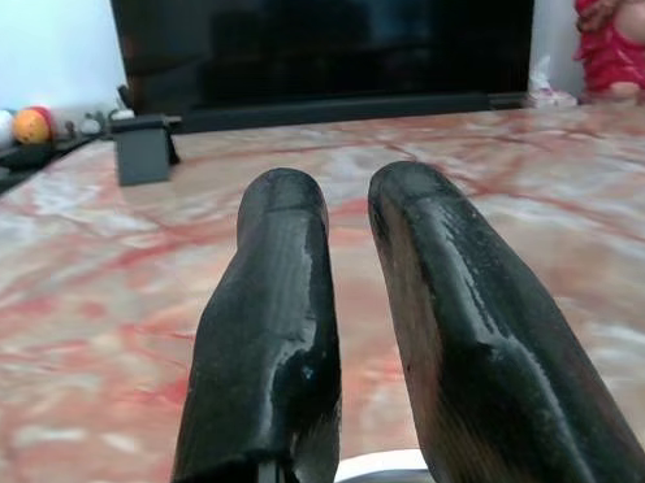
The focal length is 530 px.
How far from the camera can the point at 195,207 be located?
1.808 feet

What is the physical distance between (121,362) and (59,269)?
0.171 meters

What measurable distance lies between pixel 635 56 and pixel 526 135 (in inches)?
31.98

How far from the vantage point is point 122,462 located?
0.256m

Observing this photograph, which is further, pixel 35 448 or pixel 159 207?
pixel 159 207

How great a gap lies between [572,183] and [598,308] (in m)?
0.224

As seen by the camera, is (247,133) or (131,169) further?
(247,133)

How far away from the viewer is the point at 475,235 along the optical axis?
7.4cm

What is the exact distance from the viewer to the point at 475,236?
73 mm

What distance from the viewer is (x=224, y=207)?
1.783 ft

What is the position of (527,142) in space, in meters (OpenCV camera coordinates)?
(0.260, -0.128, 0.668)

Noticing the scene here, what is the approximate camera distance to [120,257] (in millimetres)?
459

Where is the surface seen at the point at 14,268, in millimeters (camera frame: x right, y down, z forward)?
(-279, 24, 458)

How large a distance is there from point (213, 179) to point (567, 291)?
418 millimetres

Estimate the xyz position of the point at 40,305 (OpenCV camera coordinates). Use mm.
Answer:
(-219, 50, 395)

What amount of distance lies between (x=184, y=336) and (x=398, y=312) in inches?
10.92

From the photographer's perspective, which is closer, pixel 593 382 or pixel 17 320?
pixel 593 382

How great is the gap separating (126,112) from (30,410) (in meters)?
1.343

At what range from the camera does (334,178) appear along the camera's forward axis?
59.6 centimetres

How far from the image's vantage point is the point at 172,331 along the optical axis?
35.1 cm

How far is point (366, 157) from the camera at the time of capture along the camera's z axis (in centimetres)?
65.8

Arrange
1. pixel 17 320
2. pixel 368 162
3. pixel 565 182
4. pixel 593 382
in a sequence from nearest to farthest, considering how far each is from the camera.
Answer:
pixel 593 382 < pixel 17 320 < pixel 565 182 < pixel 368 162

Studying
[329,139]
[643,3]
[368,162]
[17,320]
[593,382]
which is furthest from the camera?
[643,3]
